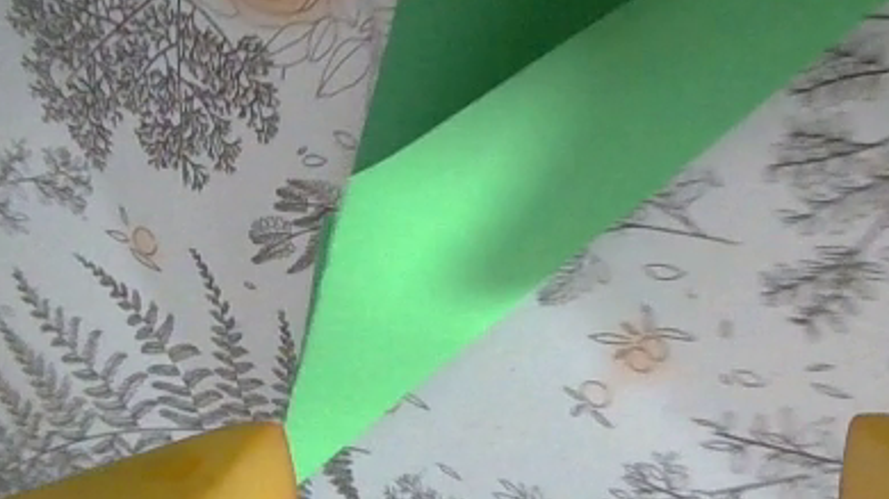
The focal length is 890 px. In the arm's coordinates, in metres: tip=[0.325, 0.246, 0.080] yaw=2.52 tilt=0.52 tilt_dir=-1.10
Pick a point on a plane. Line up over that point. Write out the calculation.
Plane: at (621, 58)
Spot straight below the gripper: (742, 258)
Gap right in the picture: about -0.007 m
Gap up in the picture: about 0.038 m
Picture right, in the arm's axes = (cos(yaw), sin(yaw)) = (cos(2.52), sin(2.52)) = (-0.813, 0.582)
Picture up, in the arm's axes = (-sin(yaw), cos(yaw)) = (-0.582, -0.813)
Move = gap right * picture right + gap up * picture up = -0.007 * (-0.813, 0.582) + 0.038 * (-0.582, -0.813) = (-0.016, -0.035) m
New position = tip + move = (0.325, 0.246) + (-0.016, -0.035) = (0.309, 0.211) m
Length of the move = sqrt((-0.016)^2 + (-0.035)^2) = 0.038 m
Lined up to begin with (within 0.02 m)? 0.038 >= 0.02, so no
